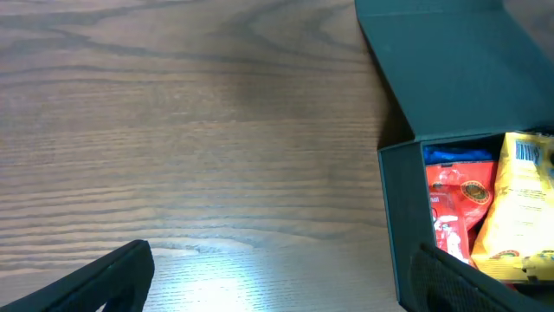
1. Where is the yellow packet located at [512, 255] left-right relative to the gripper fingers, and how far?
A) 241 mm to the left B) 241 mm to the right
B) 241 mm to the right
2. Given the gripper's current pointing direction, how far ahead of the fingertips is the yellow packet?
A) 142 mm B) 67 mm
A) 142 mm
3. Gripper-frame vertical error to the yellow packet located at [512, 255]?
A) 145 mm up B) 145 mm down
B) 145 mm down
